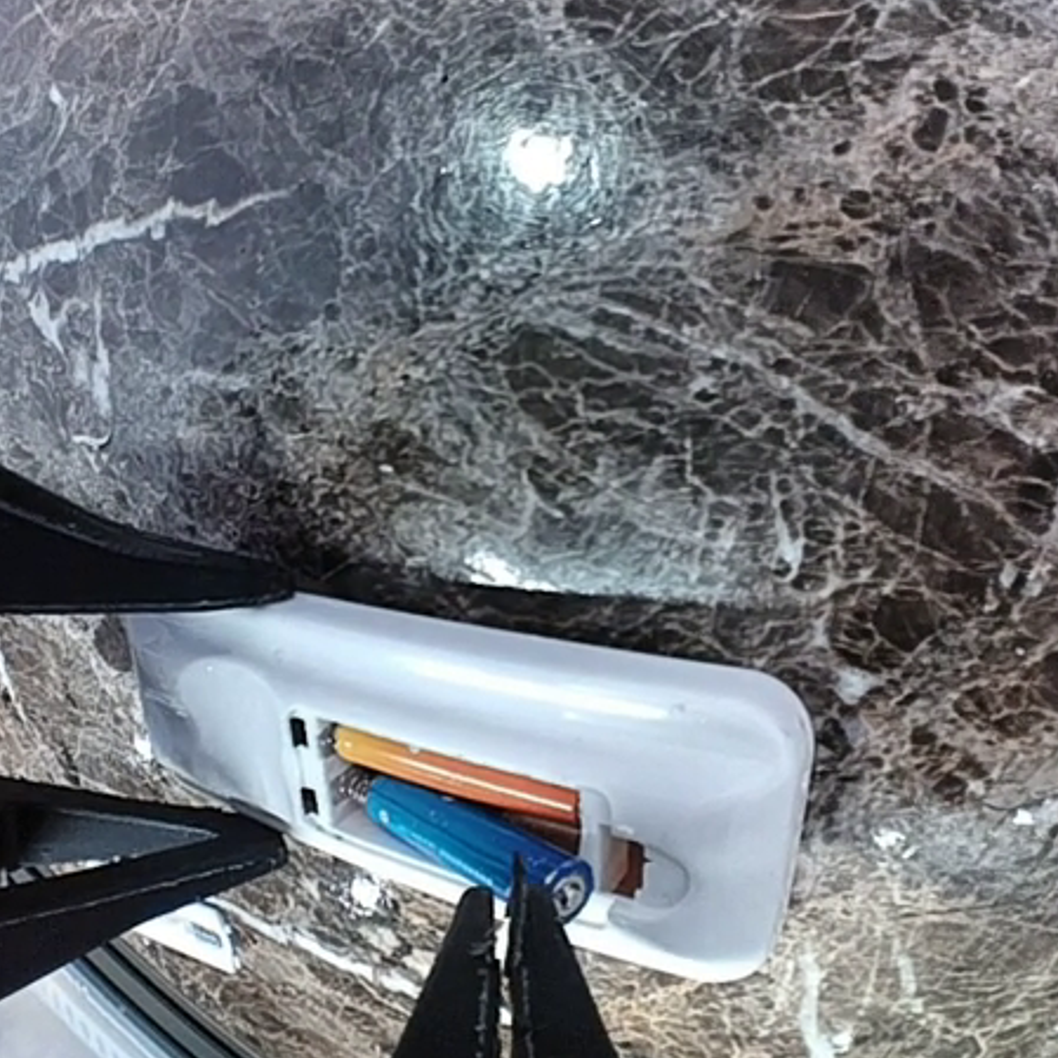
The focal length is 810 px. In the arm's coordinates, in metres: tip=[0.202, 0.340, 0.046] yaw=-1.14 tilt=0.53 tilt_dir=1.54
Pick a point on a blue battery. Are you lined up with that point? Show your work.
Blue battery: at (463, 837)
Going straight down, the gripper lands at: (550, 862)
Gap right in the picture ~ -0.013 m
Gap up in the picture ~ 0.000 m
Picture right, in the arm's axes = (cos(yaw), sin(yaw)) = (cos(-1.14), sin(-1.14)) = (0.418, -0.909)
Picture up, in the arm's axes = (-sin(yaw), cos(yaw)) = (0.909, 0.418)
Move = gap right * picture right + gap up * picture up = -0.013 * (0.418, -0.909) + 0.000 * (0.909, 0.418) = (-0.005, 0.012) m
New position = tip + move = (0.202, 0.340) + (-0.005, 0.012) = (0.197, 0.352) m
Distance to move = sqrt((-0.005)**2 + 0.012**2) = 0.013 m
Lined up (within 0.02 m)? 0.013 < 0.02, so yes
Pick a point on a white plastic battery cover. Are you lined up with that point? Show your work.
White plastic battery cover: at (682, 755)
Going straight down, the gripper lands at: (550, 862)
Gap right in the picture ~ 0.017 m
Gap up in the picture ~ 0.020 m
Picture right, in the arm's axes = (cos(yaw), sin(yaw)) = (cos(-1.14), sin(-1.14)) = (0.418, -0.909)
Picture up, in the arm's axes = (-sin(yaw), cos(yaw)) = (0.909, 0.418)
Move = gap right * picture right + gap up * picture up = 0.017 * (0.418, -0.909) + 0.020 * (0.909, 0.418) = (0.025, -0.007) m
New position = tip + move = (0.202, 0.340) + (0.025, -0.007) = (0.227, 0.333) m
Distance to move = sqrt(0.025**2 + (-0.007)**2) = 0.026 m
Lined up (within 0.02 m)? 0.026 >= 0.02, so no
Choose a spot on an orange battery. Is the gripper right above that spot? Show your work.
Orange battery: at (446, 776)
Going straight down, the gripper lands at: (550, 862)
Gap right in the picture ~ -0.017 m
Gap up in the picture ~ 0.008 m
Picture right, in the arm's axes = (cos(yaw), sin(yaw)) = (cos(-1.14), sin(-1.14)) = (0.418, -0.909)
Picture up, in the arm's axes = (-sin(yaw), cos(yaw)) = (0.909, 0.418)
Move = gap right * picture right + gap up * picture up = -0.017 * (0.418, -0.909) + 0.008 * (0.909, 0.418) = (0.000, 0.019) m
New position = tip + move = (0.202, 0.340) + (0.000, 0.019) = (0.202, 0.359) m
Distance to move = sqrt(0.000**2 + 0.019**2) = 0.019 m
Lined up (within 0.02 m)? 0.019 < 0.02, so yes
